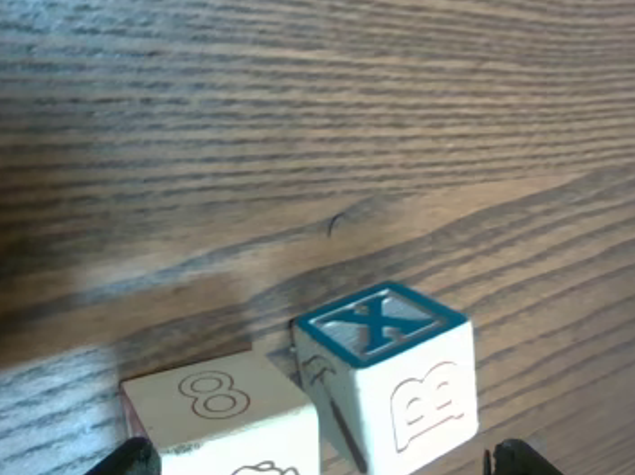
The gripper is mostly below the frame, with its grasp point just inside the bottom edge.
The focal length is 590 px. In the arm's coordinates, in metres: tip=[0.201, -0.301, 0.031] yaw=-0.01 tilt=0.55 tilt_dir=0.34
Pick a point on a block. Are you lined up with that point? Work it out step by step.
Block: at (385, 360)
Where the gripper would land: (279, 434)
Error right in the image: about 0.024 m
Error up in the image: about 0.009 m
Image right, in the arm's axes = (cos(yaw), sin(yaw)) = (cos(-0.01), sin(-0.01)) = (1.000, -0.010)
Image up, in the arm's axes = (-sin(yaw), cos(yaw)) = (0.010, 1.000)
Move = error right * image right + error up * image up = 0.024 * (1.000, -0.010) + 0.009 * (0.010, 1.000) = (0.024, 0.009) m
Target = tip + move = (0.201, -0.301) + (0.024, 0.009) = (0.225, -0.292) m
Distance to move = sqrt(0.024^2 + 0.009^2) = 0.026 m
Lined up (within 0.02 m)? 0.026 >= 0.02, so no
